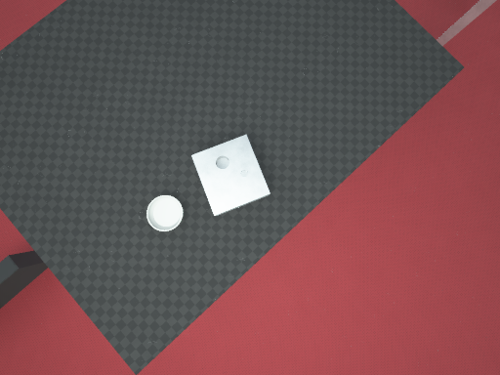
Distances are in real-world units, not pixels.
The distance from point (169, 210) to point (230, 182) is 20.4 centimeters.
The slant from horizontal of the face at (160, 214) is 0°.
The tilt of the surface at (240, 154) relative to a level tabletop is 0°.
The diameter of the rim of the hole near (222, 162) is 3.5 centimeters.
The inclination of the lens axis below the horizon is 84°.
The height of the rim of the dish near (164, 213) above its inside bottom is 1.7 centimeters.
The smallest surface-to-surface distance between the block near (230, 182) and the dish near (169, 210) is 8.1 centimeters.
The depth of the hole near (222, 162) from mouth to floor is 2.4 centimeters.
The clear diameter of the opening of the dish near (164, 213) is 9.3 centimeters.
